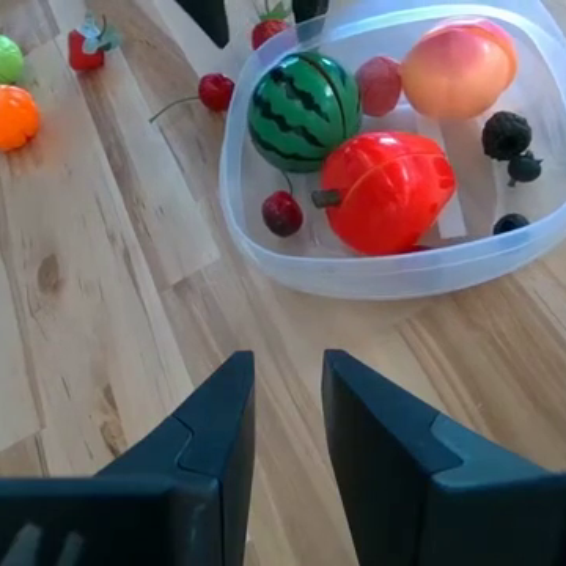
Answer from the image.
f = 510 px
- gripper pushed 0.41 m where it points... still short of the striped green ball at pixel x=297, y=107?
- no
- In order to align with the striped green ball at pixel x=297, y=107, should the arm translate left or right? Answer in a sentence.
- Aligning the TCP with the striped green ball at pixel x=297, y=107 requires a shift to the right.
